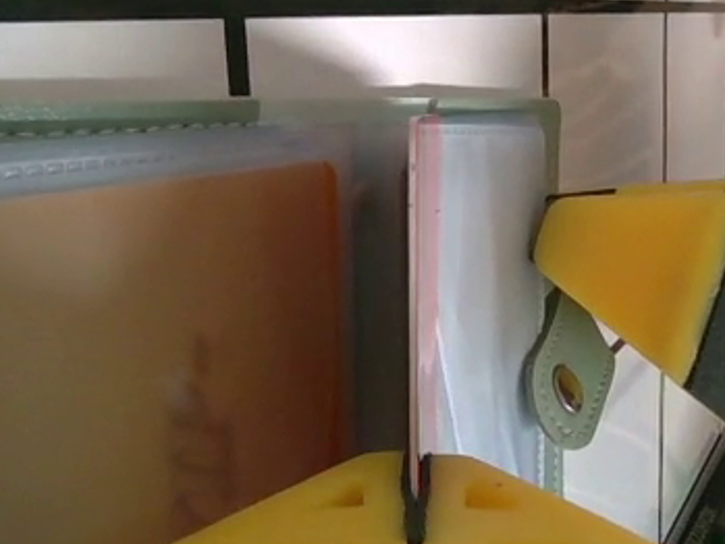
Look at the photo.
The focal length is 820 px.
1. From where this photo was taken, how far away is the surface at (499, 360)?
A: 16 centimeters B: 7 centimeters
A
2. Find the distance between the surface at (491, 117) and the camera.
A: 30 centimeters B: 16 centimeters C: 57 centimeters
B
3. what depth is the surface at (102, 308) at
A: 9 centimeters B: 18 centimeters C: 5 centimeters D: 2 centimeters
A
